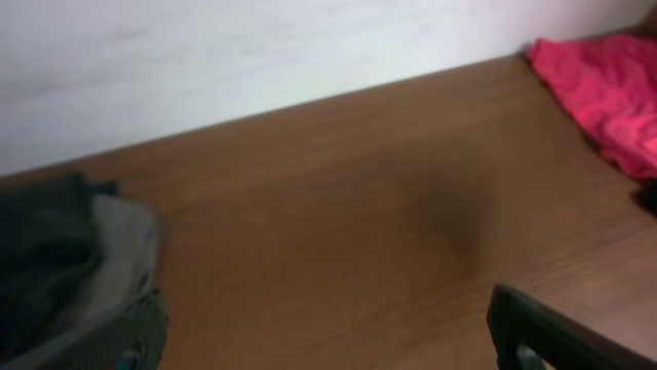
Please tell me the depth of the spot at x=474, y=19 as seen from the camera.
Answer: Around 59.6 cm.
How far is the spot at x=500, y=27 from me, looking through this camera?
Answer: Around 63.5 cm.
Does the spot at x=559, y=319 lie farther from the camera than the spot at x=544, y=184? Answer yes or no.
Answer: No.
What depth would a depth sensor at the camera report for the spot at x=100, y=69?
Answer: The spot at x=100, y=69 sits about 42.6 cm away.
camera to the spot at x=555, y=254 distance pls
Answer: 42.8 cm.
Could you check if the spot at x=190, y=273 is closer to the camera than 100 cm? Answer yes or no.
Answer: Yes.
